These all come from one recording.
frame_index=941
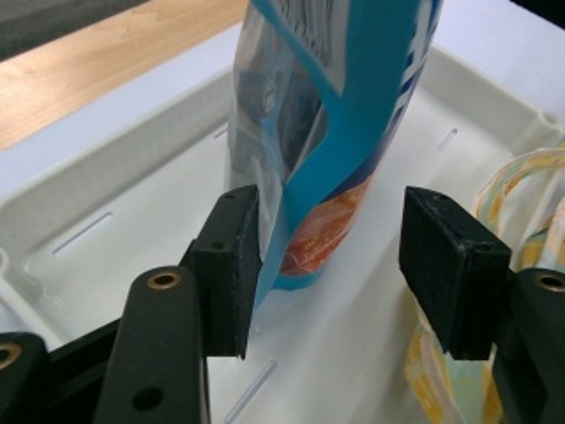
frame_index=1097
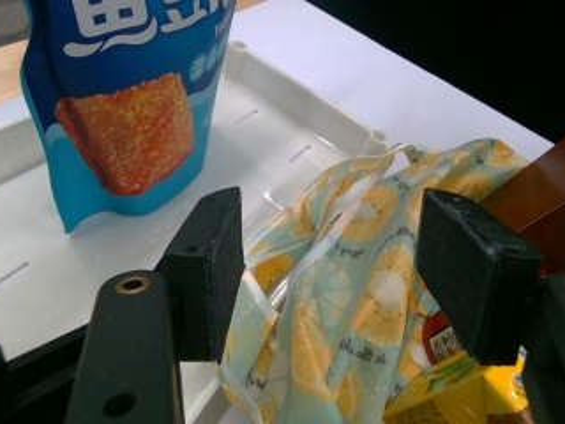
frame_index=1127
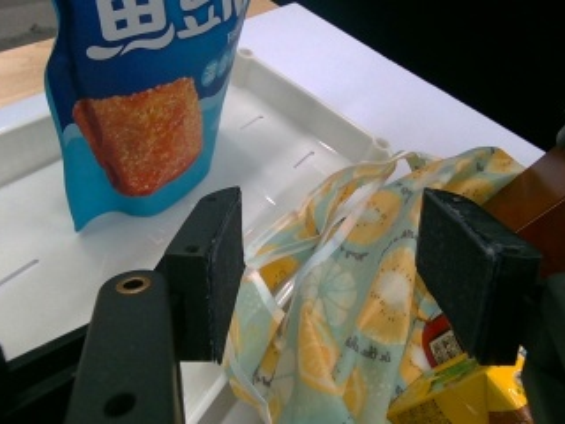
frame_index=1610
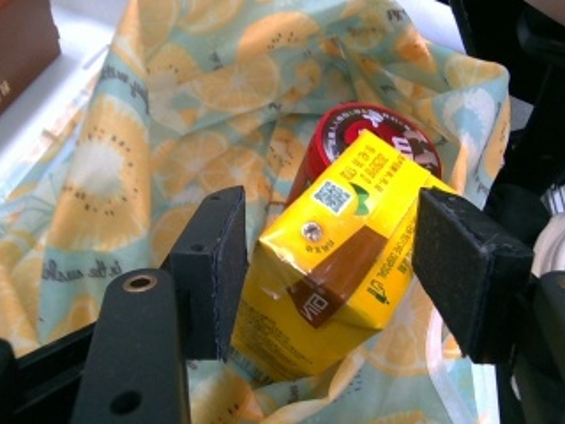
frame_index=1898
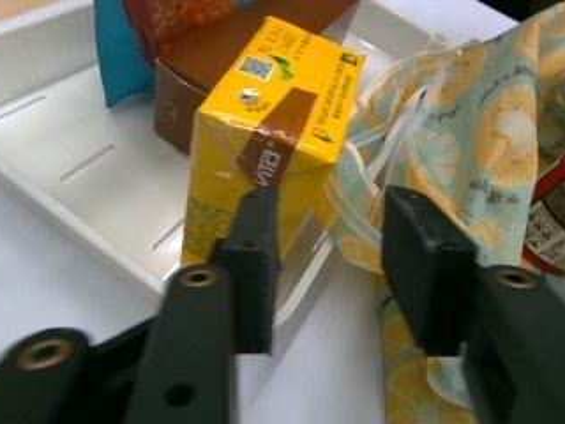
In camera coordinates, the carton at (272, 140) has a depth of 0.10 metres.
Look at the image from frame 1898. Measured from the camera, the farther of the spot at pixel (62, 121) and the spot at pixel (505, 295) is the spot at pixel (62, 121).
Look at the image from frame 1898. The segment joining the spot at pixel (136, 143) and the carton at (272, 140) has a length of 0.15 metres.
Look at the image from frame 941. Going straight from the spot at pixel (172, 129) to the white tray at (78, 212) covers 0.07 metres.
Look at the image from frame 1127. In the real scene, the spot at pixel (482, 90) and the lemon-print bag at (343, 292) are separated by 0.64 metres, point to point.
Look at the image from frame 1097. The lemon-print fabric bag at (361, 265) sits 0.19 metres from the camera.
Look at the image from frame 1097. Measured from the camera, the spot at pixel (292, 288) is 0.20 metres away.
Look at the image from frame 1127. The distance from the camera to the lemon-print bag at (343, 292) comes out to 0.20 metres.
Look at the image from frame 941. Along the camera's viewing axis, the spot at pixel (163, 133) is 0.22 metres out.
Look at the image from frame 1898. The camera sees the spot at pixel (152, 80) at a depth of 0.25 metres.
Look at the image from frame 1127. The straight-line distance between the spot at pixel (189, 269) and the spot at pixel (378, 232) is 0.15 metres.
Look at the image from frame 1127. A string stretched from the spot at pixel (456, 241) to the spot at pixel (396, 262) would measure 0.09 metres.
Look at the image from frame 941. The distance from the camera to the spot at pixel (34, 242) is 0.19 metres.
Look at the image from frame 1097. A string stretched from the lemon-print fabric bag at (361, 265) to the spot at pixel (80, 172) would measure 0.17 metres.
